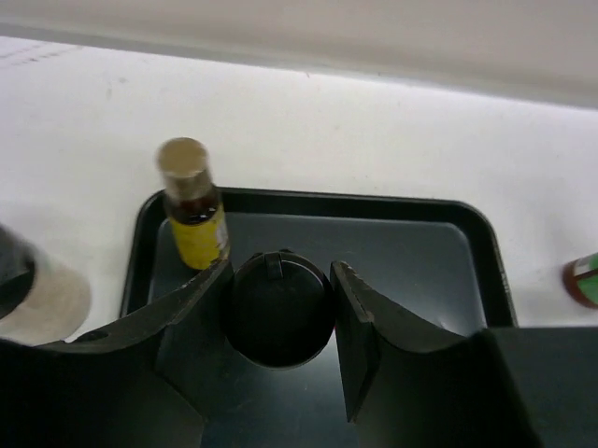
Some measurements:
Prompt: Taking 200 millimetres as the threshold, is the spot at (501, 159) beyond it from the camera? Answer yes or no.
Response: Yes

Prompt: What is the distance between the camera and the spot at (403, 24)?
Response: 409 millimetres

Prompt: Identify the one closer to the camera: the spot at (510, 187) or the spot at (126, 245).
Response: The spot at (126, 245)

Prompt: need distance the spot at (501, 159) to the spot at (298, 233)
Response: 270 millimetres

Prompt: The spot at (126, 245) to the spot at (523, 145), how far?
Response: 467 millimetres

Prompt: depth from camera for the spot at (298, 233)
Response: 356 millimetres

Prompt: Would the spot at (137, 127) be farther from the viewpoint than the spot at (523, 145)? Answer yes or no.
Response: No

